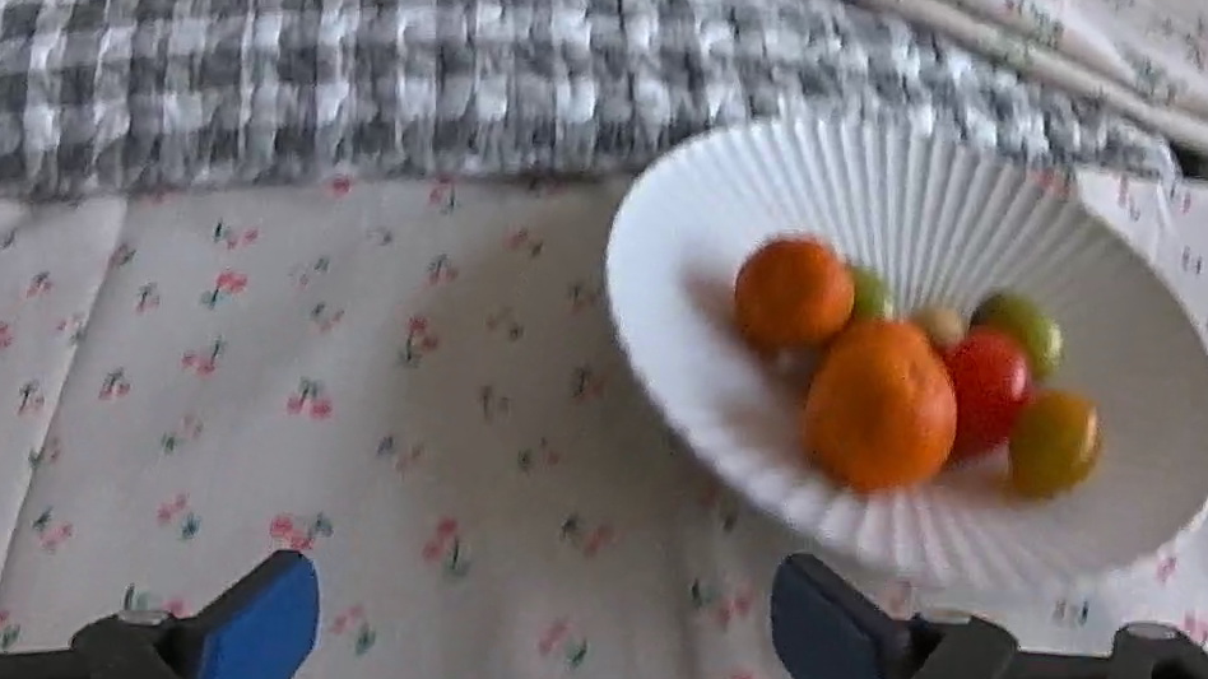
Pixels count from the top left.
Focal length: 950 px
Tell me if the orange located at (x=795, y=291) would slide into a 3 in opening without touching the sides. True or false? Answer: True
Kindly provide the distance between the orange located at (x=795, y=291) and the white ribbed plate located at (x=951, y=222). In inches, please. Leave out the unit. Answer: 4.2
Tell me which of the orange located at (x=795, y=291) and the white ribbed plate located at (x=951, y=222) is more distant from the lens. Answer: white ribbed plate
